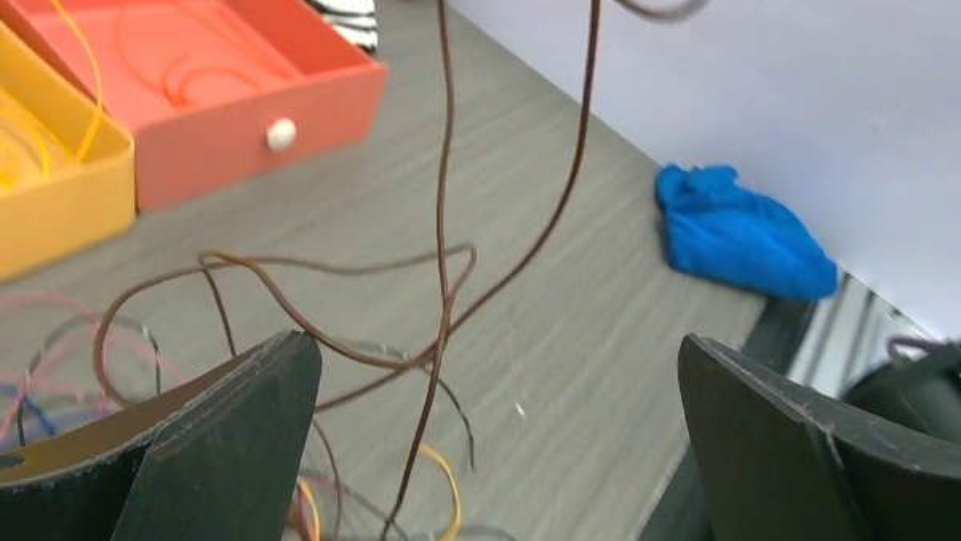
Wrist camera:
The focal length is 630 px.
The approach depth from the fingertips to the red tray near column 215, row 58 is about 0.359 metres.
Compared with the fingertips, the yellow tray near column 58, row 213 sits off to the side by 0.222 metres to the left.
Along the tool axis, the yellow tray near column 58, row 213 sits beyond the tool tip by 0.142 metres.
Measured against the claw, the red tray near column 215, row 58 lies left.
